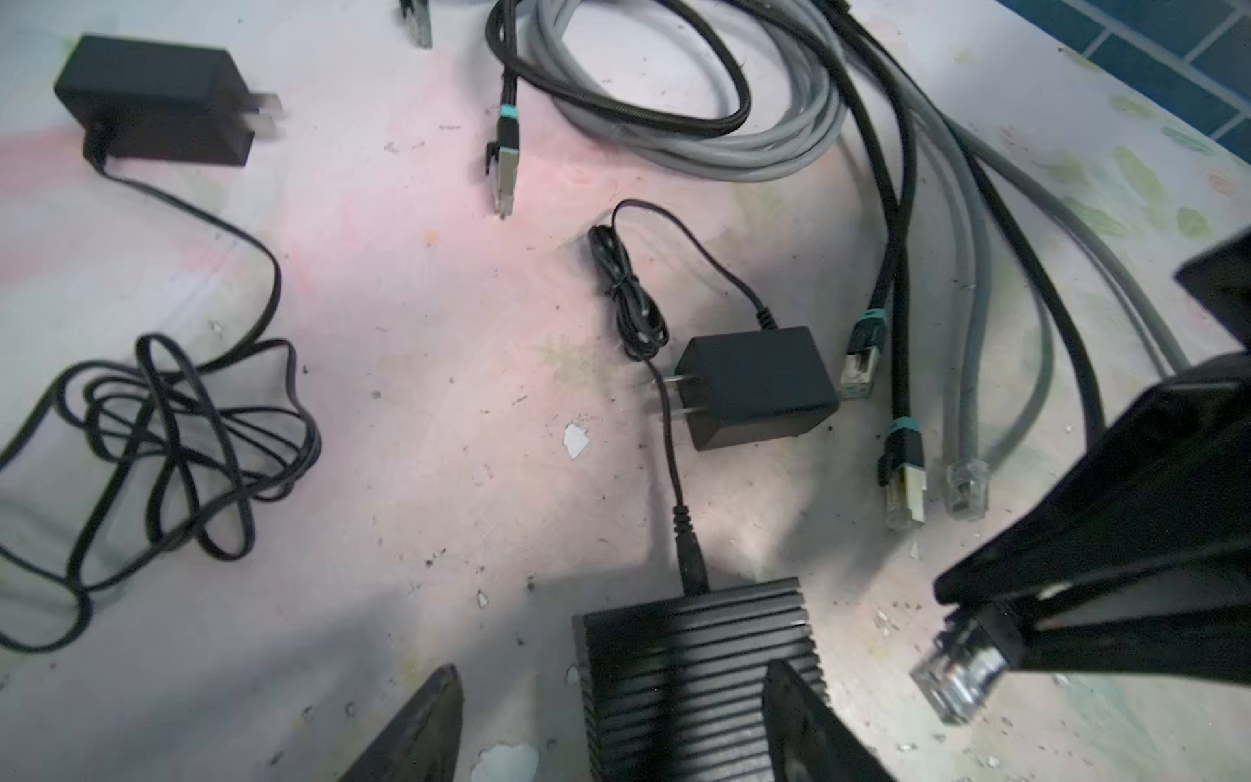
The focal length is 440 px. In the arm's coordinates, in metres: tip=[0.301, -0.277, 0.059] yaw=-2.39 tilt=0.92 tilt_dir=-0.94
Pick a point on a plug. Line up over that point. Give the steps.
Plug: at (758, 392)
Going straight down, the gripper lands at: (591, 677)
Gap right in the image ~ 0.059 m
Gap up in the image ~ 0.082 m
Image right, in the arm's axes = (cos(yaw), sin(yaw)) = (cos(-2.39), sin(-2.39)) = (-0.731, -0.683)
Image up, in the arm's axes = (-sin(yaw), cos(yaw)) = (0.683, -0.731)
Move = gap right * image right + gap up * image up = 0.059 * (-0.731, -0.683) + 0.082 * (0.683, -0.731) = (0.013, -0.100) m
Goal = tip + move = (0.301, -0.277) + (0.013, -0.100) = (0.314, -0.377) m
Distance to move = sqrt(0.013**2 + (-0.100)**2) = 0.101 m
Lined up already (within 0.02 m)? 0.101 >= 0.02, so no
